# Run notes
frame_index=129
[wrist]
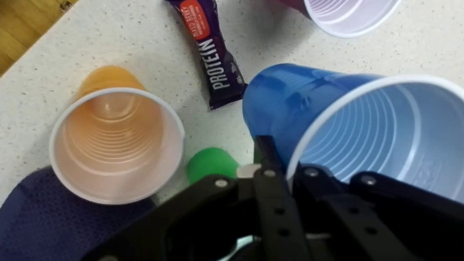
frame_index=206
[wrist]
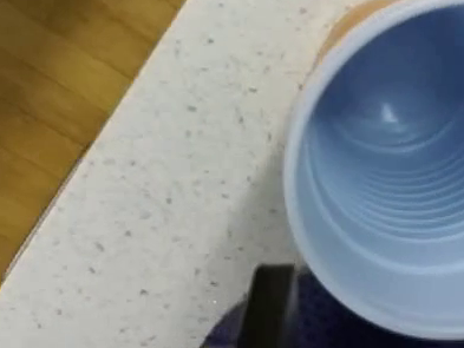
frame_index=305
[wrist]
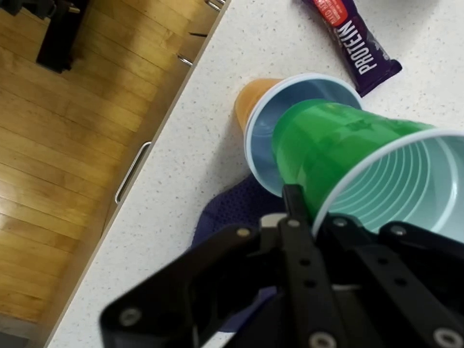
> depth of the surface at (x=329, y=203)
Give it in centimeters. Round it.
13
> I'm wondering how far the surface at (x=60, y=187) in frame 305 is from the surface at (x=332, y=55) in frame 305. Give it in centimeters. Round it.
117
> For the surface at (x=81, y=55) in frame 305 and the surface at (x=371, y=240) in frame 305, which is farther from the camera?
surface at (x=81, y=55) in frame 305
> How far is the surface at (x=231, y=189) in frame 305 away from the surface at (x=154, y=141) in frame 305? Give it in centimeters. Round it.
9
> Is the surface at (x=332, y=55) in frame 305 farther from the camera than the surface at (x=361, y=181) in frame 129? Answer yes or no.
Yes
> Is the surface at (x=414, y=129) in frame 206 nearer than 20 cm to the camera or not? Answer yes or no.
No
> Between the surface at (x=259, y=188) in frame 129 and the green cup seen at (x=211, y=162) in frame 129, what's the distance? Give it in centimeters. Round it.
25
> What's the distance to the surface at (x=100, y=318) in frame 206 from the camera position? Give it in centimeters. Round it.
36
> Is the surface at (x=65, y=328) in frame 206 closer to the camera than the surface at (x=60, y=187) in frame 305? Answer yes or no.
Yes
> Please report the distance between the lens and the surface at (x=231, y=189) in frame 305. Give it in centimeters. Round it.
38
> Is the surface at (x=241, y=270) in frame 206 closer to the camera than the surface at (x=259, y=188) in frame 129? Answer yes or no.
No
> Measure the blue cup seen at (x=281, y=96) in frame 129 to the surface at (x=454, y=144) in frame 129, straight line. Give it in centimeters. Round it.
8
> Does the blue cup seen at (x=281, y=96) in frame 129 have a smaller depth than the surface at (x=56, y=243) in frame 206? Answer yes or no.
Yes
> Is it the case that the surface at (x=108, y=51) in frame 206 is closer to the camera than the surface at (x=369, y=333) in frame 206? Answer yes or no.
No
